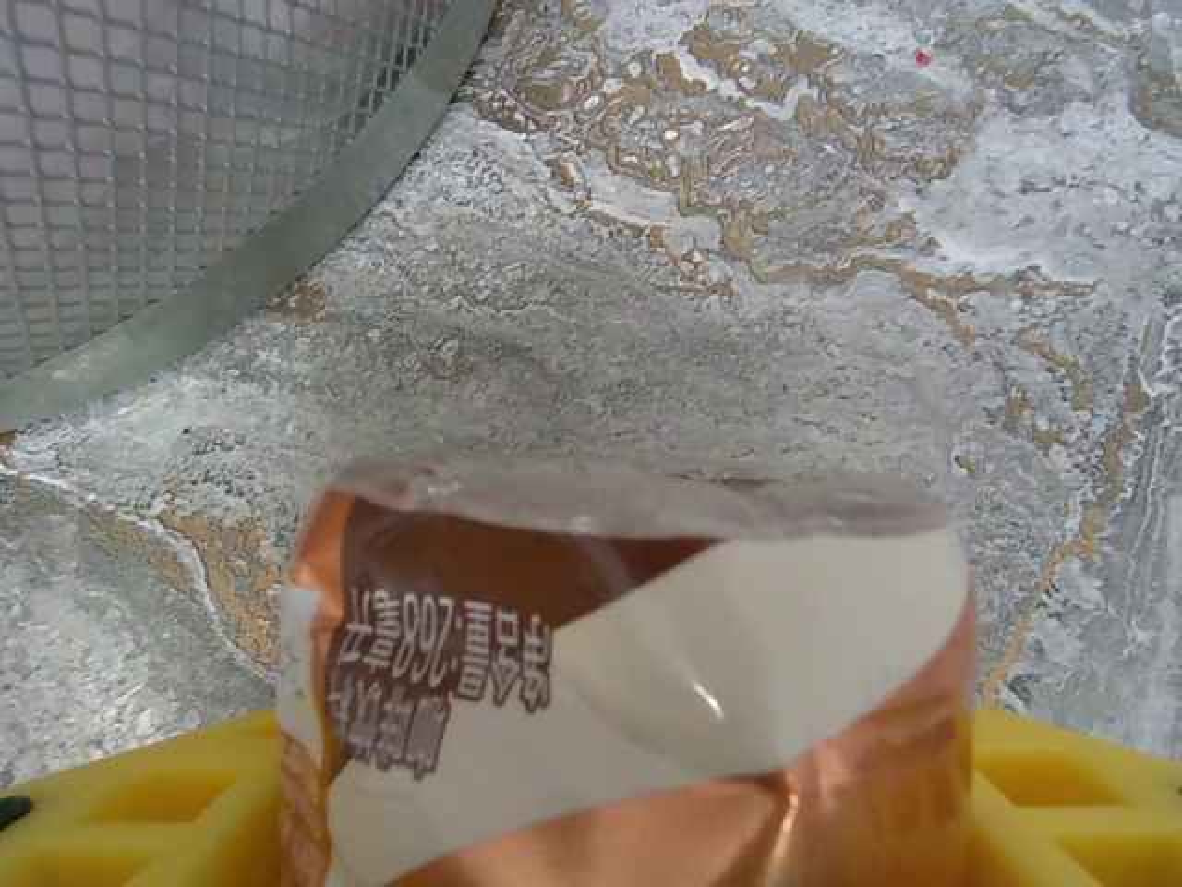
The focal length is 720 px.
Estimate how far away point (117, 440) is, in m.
0.107
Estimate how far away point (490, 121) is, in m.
0.115
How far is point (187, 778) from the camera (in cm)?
7.1
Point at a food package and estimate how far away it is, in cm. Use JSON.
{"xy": [564, 673], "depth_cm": 5.3}
